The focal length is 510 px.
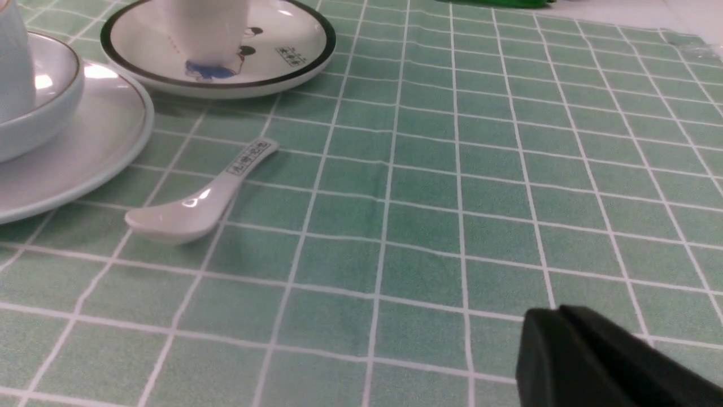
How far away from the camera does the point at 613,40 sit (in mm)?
562

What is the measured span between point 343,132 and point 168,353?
0.678ft

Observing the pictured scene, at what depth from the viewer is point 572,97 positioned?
46.0 centimetres

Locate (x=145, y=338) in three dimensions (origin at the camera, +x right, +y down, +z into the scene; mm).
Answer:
(-107, 60, 245)

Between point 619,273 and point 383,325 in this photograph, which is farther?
point 619,273

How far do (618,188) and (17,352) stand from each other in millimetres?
374

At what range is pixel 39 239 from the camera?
28.2cm

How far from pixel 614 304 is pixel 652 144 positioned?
18.9 cm

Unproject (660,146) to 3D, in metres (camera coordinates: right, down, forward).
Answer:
(0.234, -0.054, 0.416)

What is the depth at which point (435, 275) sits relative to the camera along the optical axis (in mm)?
292

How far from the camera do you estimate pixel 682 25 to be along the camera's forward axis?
0.61 metres

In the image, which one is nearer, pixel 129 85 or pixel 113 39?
pixel 129 85

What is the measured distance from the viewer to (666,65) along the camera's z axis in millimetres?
528

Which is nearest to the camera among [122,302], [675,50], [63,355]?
[63,355]

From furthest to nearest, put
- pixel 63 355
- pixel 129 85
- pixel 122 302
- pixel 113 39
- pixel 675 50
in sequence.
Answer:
1. pixel 675 50
2. pixel 113 39
3. pixel 129 85
4. pixel 122 302
5. pixel 63 355

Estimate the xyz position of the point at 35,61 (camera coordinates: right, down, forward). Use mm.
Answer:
(-219, -99, 335)

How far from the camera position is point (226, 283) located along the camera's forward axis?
0.27 m

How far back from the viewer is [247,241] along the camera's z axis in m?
0.30

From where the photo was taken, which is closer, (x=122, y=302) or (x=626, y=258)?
(x=122, y=302)

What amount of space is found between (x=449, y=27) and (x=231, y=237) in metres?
0.36

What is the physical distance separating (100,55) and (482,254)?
1.167 feet

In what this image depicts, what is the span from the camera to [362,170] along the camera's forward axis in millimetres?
355

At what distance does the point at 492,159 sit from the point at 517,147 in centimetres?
2.8
